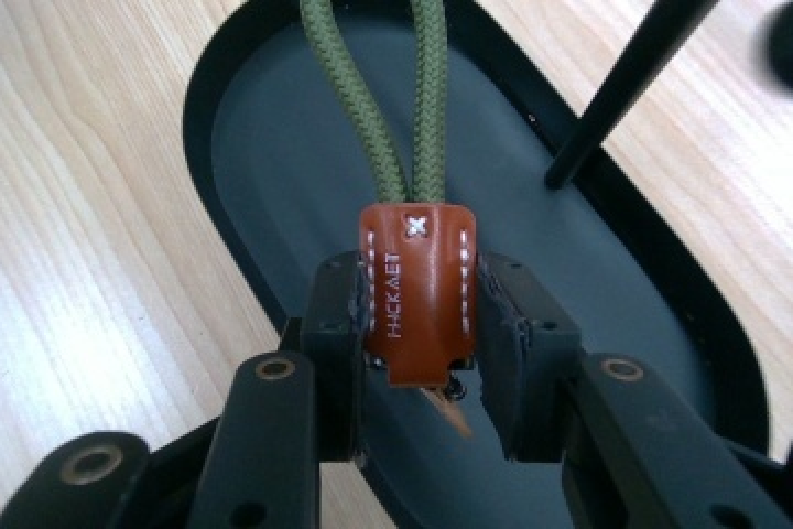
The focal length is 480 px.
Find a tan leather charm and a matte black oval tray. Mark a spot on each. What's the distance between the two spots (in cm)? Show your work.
Tan leather charm: at (415, 236), depth ≈ 8.4 cm
Matte black oval tray: at (276, 159), depth ≈ 24.0 cm
Gap in the image plane ≈ 7.5 cm
Depth gap = 24.0 − 8.4 = 15.6 cm
Total distance = √(gap in the image plane² + depth gap²) = √(7.5² + 15.6²) = 17.3 cm
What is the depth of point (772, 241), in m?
0.21
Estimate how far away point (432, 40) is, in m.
0.09
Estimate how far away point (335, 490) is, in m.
0.21
